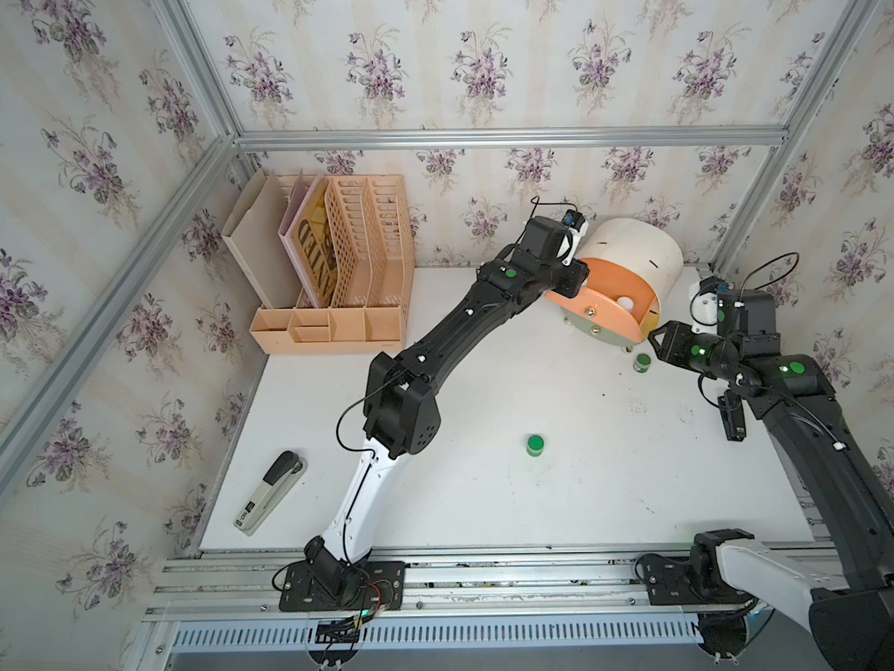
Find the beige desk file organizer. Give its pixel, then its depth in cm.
(355, 256), 121.7 cm
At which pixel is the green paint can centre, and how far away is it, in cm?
(536, 442), 88.1 cm
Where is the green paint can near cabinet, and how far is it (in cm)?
(640, 365), 100.2 cm
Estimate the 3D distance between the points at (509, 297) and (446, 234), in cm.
59.6
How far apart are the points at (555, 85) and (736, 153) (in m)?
0.461
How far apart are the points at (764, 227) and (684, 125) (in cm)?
33.4
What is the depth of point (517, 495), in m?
0.846
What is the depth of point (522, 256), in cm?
70.1
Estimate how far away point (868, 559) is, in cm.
39.6
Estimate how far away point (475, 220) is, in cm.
117.0
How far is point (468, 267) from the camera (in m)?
1.265
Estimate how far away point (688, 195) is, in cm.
111.8
